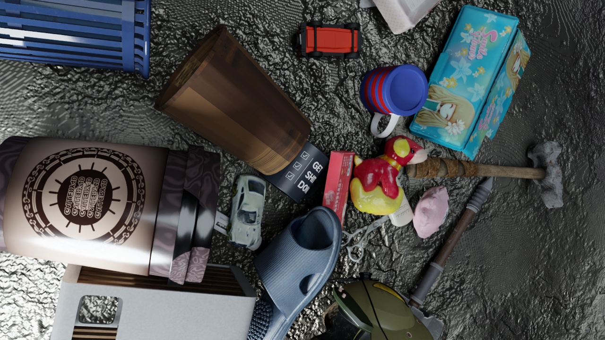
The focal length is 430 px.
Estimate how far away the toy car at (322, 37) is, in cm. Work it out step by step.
Edge pixels: (292, 38), (361, 40)
True size ≈ 10.0 cm
Size in pixels = √((361 - 292)² + (40 - 38)²) = 69 px
Depth = focal length × true size / size in pixels = 430 × 10.0 / 69 = 62.3 cm
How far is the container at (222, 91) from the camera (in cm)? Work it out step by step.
Edge pixels: (182, 60), (297, 155)
True size ≈ 19.5 cm
Size in pixels = √((297 - 182)² + (155 - 60)²) = 149 px
Depth = focal length × true size / size in pixels = 430 × 19.5 / 149 = 56.3 cm
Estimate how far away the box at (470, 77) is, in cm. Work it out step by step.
Edge pixels: (492, 11), (434, 143)
True size ≈ 23.7 cm
Size in pixels = √((492 - 434)² + (143 - 11)²) = 144 px
Depth = focal length × true size / size in pixels = 430 × 23.7 / 144 = 70.8 cm
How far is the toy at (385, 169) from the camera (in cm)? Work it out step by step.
Edge pixels: (389, 139), (389, 214)
True size ≈ 11.9 cm
Size in pixels = 214 - 139 = 75 px
Depth = focal length × true size / size in pixels = 430 × 11.9 / 75 = 68.2 cm
